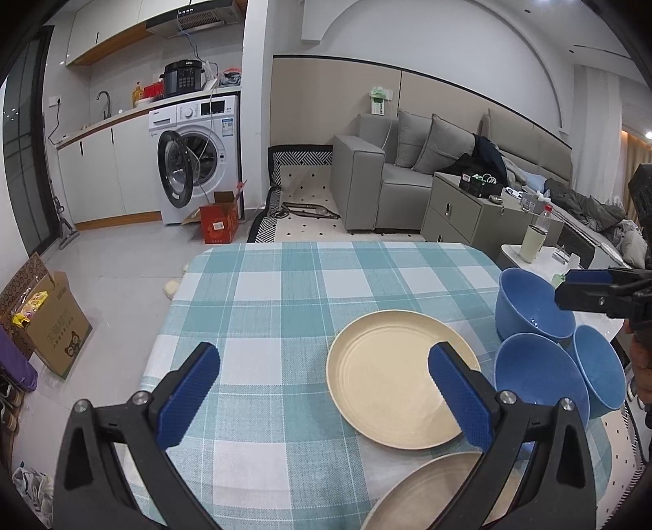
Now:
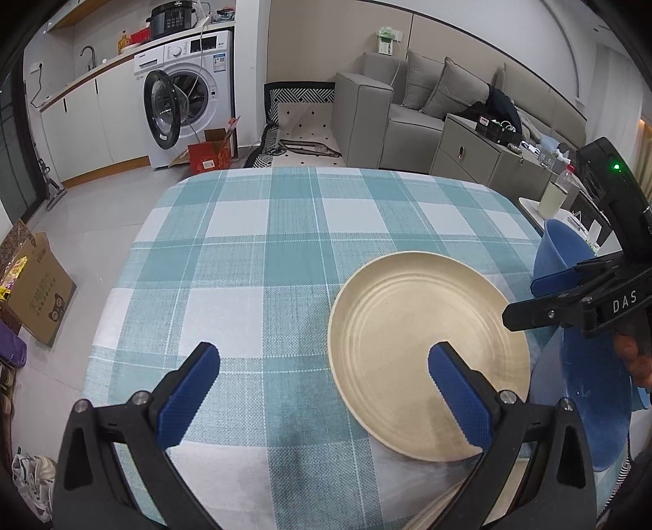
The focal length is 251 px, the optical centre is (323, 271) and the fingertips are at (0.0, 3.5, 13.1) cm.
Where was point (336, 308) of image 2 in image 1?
[332, 350]
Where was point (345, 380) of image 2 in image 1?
[340, 398]
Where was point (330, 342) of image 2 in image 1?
[328, 373]
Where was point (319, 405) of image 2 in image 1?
[321, 415]
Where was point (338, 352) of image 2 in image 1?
[334, 380]
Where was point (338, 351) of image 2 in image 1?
[334, 379]
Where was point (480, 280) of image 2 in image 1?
[444, 328]
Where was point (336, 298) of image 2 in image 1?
[332, 344]
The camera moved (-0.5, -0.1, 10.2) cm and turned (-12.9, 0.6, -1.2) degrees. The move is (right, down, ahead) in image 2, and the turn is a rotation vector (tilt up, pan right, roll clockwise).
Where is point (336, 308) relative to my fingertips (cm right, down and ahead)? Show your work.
Same point in image 1: (332, 350)
Lens distortion: too large to triangulate
Depth by eye ≈ 19.5 cm
Right of the camera = (x - centre x) × depth / focal length = (336 - 323) × 19.5 / 251 = 1.0 cm
Down from the camera = (y - centre y) × depth / focal length = (308 - 271) × 19.5 / 251 = 2.9 cm
From the fingertips = (right, down, depth) - fingertips = (1.0, 2.9, 19.5) - (0.0, 3.5, 13.1) = (1.0, -0.6, 6.4) cm
If I closed now, would that point be between the fingertips? no
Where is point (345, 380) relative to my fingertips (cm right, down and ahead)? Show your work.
Same point in image 1: (340, 398)
Lens distortion: too large to triangulate
Depth by eye ≈ 16.6 cm
Right of the camera ≈ 1.5 cm
Down from the camera ≈ 7.8 cm
From the fingertips = (right, down, depth) - fingertips = (1.5, 7.8, 16.6) - (0.0, 3.5, 13.1) = (1.5, 4.3, 3.5) cm
If I closed now, would that point be between the fingertips? no
